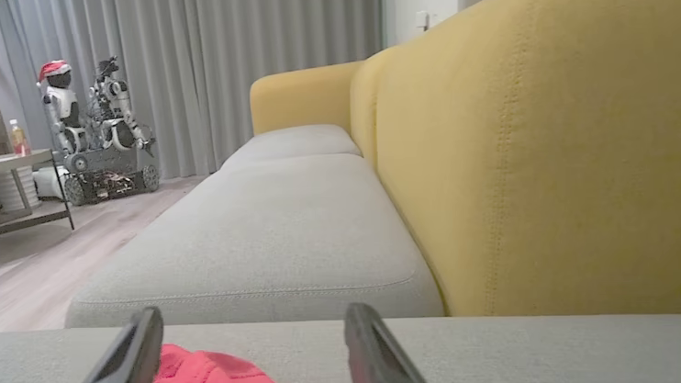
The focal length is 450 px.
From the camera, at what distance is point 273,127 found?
9.589 ft

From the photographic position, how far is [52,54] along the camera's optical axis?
11.615 feet

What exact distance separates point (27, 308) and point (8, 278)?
0.414 m

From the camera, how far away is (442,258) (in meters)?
0.679

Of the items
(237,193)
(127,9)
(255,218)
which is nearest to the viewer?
(255,218)

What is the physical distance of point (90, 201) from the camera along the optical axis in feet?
9.972

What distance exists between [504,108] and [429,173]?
0.243 m

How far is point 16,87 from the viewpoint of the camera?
3445mm

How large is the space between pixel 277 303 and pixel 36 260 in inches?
71.56

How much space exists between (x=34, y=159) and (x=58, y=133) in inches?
57.12

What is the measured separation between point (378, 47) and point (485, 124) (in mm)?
3268

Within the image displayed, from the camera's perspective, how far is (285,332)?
40.2 cm

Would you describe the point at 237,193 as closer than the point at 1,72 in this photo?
Yes

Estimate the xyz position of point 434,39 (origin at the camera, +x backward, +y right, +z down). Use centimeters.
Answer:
(-86.5, 15.0, -24.8)

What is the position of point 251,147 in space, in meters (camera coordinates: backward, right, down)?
(-2.195, -0.419, -0.210)

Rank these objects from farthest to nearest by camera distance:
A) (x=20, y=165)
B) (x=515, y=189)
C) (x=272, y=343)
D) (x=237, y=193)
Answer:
1. (x=20, y=165)
2. (x=237, y=193)
3. (x=515, y=189)
4. (x=272, y=343)

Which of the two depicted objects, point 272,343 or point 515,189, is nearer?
point 272,343

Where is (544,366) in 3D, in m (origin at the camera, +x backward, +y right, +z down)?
(-0.338, 0.146, 0.125)

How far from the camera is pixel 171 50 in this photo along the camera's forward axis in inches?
141.72

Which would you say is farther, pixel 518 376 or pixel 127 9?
pixel 127 9

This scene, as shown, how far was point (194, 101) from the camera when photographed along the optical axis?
3.677 metres

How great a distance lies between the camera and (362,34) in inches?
143.79

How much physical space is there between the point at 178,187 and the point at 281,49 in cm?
129.4
